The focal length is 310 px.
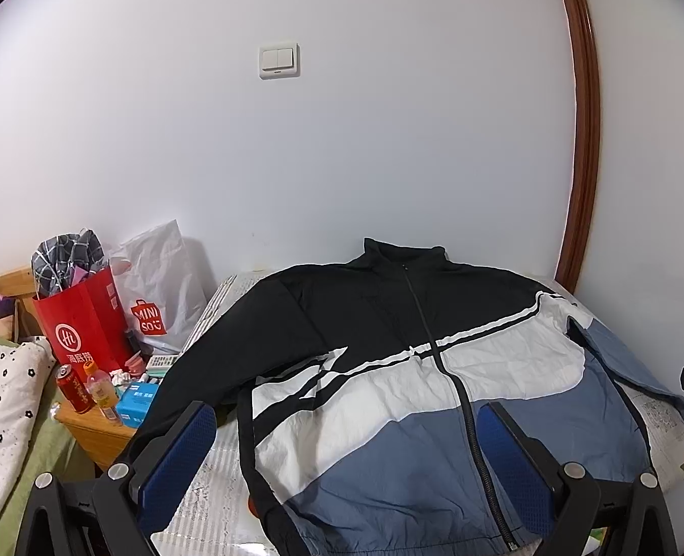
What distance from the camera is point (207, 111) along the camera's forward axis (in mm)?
616

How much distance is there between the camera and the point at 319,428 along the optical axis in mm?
341

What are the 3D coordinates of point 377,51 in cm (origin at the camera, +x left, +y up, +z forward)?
(-8.1, 53.8, 58.1)

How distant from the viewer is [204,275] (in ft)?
2.557

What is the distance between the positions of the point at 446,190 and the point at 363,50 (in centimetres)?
40.3

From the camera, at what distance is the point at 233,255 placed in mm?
763

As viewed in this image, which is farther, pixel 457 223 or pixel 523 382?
pixel 457 223

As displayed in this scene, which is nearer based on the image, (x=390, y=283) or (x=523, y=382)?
(x=523, y=382)

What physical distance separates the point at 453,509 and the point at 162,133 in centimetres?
91.0

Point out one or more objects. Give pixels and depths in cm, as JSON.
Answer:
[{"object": "worktop", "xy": [230, 510], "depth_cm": 23.3}]

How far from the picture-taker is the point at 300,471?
26.0 cm

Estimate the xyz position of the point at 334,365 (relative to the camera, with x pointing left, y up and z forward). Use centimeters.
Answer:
(1.1, -12.9, 44.6)

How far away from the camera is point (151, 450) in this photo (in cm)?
6.6

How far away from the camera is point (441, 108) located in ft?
2.096

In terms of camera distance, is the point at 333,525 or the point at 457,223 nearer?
the point at 333,525

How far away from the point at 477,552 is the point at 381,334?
372mm

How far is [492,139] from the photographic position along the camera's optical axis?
66.6 cm

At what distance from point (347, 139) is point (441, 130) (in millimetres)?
227
